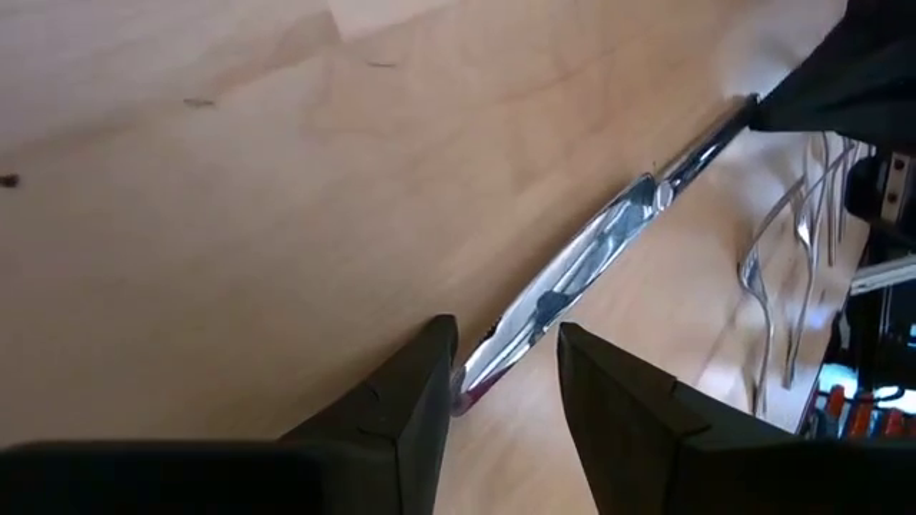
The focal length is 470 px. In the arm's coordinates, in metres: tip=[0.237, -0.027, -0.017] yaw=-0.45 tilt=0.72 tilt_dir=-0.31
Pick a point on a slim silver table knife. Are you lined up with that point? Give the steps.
Slim silver table knife: at (611, 229)
Where the gripper would land, going straight down: (504, 342)
Offset right in the picture ≈ 0.044 m
Offset up in the picture ≈ 0.021 m
Picture right, in the arm's axes = (cos(yaw), sin(yaw)) = (cos(-0.45), sin(-0.45)) = (0.900, -0.435)
Picture up, in the arm's axes = (-sin(yaw), cos(yaw)) = (0.435, 0.900)
Move = offset right * picture right + offset up * picture up = 0.044 * (0.900, -0.435) + 0.021 * (0.435, 0.900) = (0.049, 0.000) m
Goal = tip + move = (0.237, -0.027) + (0.049, 0.000) = (0.286, -0.027) m
Length of the move = sqrt(0.049^2 + 0.000^2) = 0.049 m
Lined up (within 0.02 m)? 0.049 >= 0.02, so no
